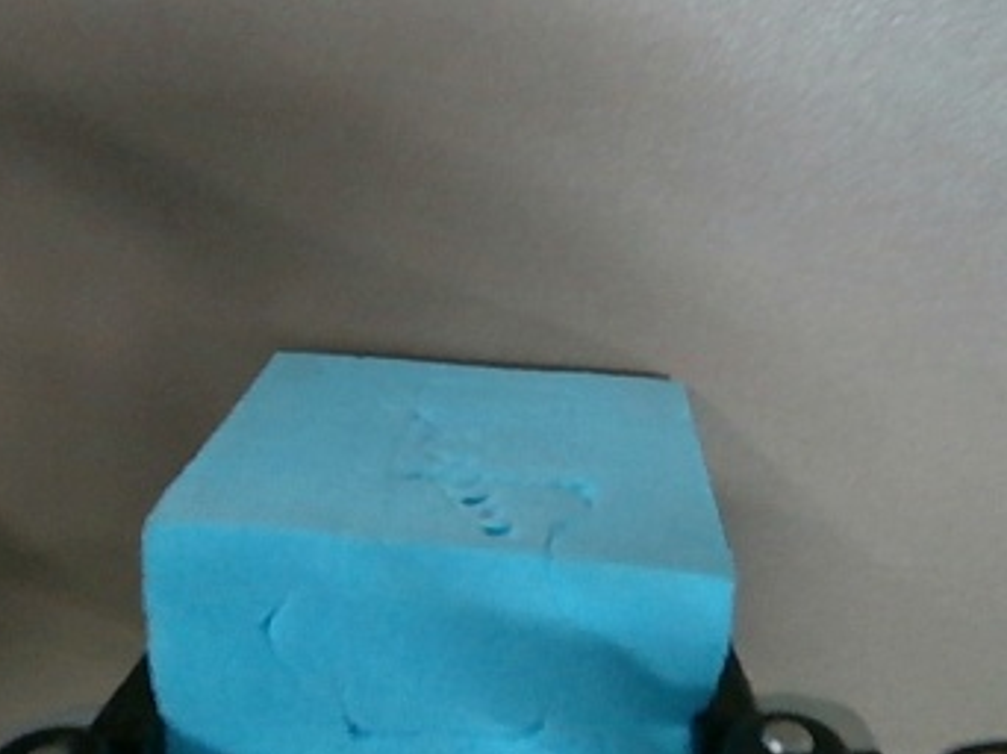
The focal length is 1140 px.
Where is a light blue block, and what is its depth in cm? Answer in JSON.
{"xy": [443, 581], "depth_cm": 11.7}
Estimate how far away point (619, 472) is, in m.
0.14
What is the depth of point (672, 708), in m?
0.12
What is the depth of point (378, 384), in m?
0.16
